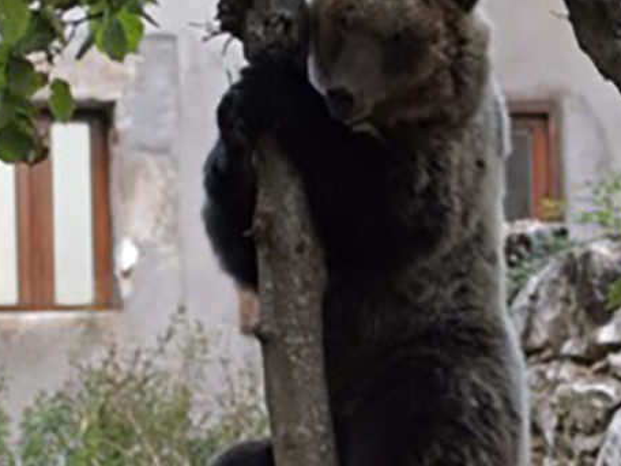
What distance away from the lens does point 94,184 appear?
2018 cm

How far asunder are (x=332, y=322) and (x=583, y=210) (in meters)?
12.6

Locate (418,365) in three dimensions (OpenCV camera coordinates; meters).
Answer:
(0.20, 0.25, 7.77)

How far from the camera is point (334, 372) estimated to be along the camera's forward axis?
315 inches

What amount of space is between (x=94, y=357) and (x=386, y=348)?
1157 centimetres

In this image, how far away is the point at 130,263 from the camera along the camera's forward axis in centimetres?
1986

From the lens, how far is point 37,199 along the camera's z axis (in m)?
20.0

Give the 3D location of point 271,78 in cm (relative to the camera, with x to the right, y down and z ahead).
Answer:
(-6, -25, 676)

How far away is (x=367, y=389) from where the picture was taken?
7808 millimetres

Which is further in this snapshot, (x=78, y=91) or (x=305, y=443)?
(x=78, y=91)

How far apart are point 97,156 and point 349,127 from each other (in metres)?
13.0

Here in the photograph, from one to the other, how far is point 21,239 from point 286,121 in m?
13.3

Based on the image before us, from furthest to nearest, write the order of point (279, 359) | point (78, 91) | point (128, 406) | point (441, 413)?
point (78, 91) → point (128, 406) → point (441, 413) → point (279, 359)

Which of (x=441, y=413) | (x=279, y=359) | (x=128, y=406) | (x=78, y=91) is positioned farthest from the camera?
(x=78, y=91)

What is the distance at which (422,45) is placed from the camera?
7893 millimetres

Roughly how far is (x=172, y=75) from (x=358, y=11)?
12.4m

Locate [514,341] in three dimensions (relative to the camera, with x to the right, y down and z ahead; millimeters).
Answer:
(404, 215, 8195)

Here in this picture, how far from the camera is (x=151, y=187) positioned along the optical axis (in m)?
20.0

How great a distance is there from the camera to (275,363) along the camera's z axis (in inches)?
245

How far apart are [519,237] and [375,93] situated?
1095 cm

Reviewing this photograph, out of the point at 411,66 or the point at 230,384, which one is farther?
the point at 230,384

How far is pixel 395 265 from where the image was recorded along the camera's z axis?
7.82m

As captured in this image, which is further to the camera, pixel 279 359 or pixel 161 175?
pixel 161 175
